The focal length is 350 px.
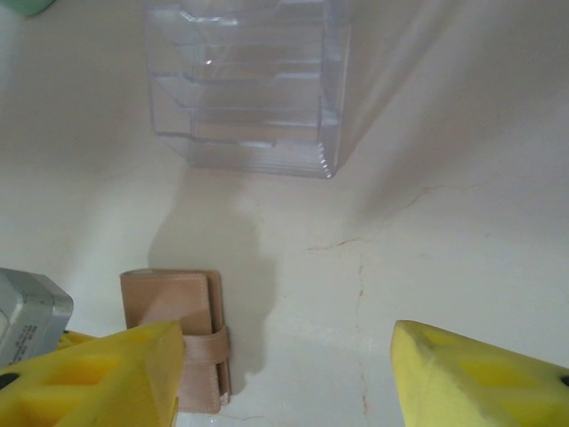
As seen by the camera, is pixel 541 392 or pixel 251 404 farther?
pixel 251 404

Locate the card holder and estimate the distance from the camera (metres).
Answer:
(173,311), 0.248 metres

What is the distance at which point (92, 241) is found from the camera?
0.289 m

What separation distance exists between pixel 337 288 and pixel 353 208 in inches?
2.11

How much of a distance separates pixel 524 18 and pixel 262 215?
18.5cm

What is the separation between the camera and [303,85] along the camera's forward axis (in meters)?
0.222

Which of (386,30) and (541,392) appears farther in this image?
(386,30)

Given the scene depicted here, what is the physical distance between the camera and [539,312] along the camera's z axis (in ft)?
0.637

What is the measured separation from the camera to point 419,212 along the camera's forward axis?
0.208 meters

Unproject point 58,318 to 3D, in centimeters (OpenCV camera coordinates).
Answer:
(-10.7, 5.0, 16.5)

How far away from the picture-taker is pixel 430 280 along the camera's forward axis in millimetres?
210

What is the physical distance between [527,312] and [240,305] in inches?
7.03

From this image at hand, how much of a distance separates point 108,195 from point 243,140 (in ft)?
0.408

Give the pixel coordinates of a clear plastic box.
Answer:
(249, 89)

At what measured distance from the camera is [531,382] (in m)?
0.062

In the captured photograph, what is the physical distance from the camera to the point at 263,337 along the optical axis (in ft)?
0.817

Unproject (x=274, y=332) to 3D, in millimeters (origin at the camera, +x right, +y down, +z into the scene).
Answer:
(-6, 84, 246)

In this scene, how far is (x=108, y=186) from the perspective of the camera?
0.277 m
